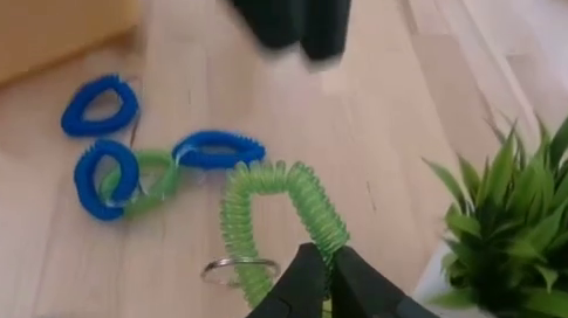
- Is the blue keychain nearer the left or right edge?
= left
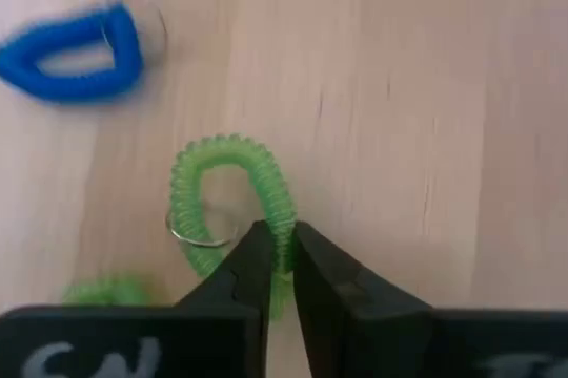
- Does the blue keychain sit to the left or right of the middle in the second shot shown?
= left
